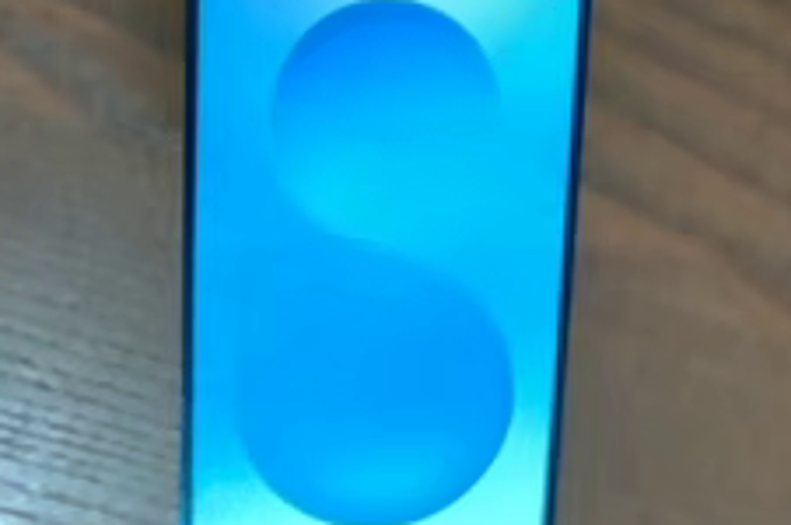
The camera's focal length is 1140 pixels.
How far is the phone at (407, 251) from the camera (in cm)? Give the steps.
True span ≈ 7.4 cm
Edges: (185, 244), (570, 257)
Span in the image = √((570 − 185)² + (257 − 244)²) = 385 px
Distance from the camera = focal length × true span ÷ span in the image = 1140 × 7.4 ÷ 385 = 21.9 cm
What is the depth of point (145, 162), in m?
0.222
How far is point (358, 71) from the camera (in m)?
0.212
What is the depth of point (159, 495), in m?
0.234
